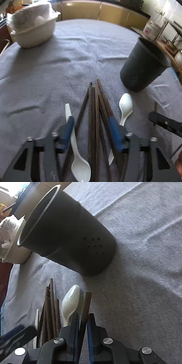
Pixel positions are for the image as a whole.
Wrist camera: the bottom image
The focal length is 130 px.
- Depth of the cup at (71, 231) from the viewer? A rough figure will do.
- Close to 0.11 m.
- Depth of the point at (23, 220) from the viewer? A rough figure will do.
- Close to 0.36 m.
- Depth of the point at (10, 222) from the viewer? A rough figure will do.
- Close to 0.33 m.
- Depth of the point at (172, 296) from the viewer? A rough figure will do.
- Close to 0.10 m.
